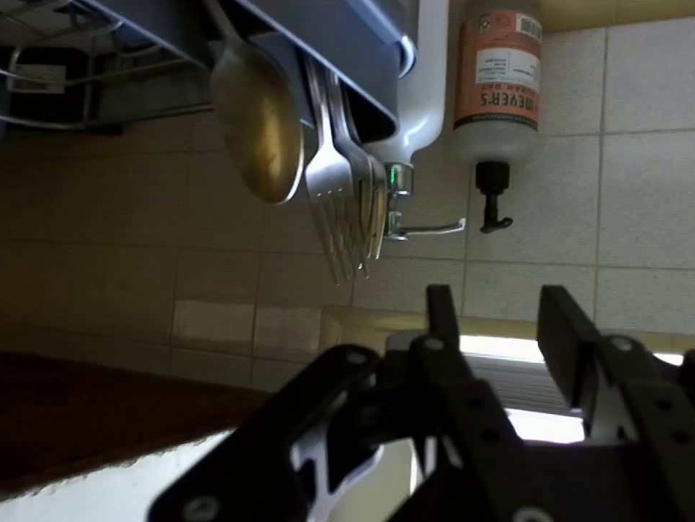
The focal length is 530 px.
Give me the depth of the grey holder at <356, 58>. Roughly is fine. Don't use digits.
Nine inches.
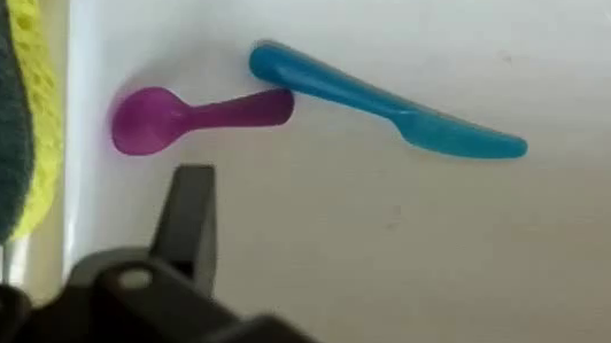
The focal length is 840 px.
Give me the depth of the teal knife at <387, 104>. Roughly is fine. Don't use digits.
Twenty inches.
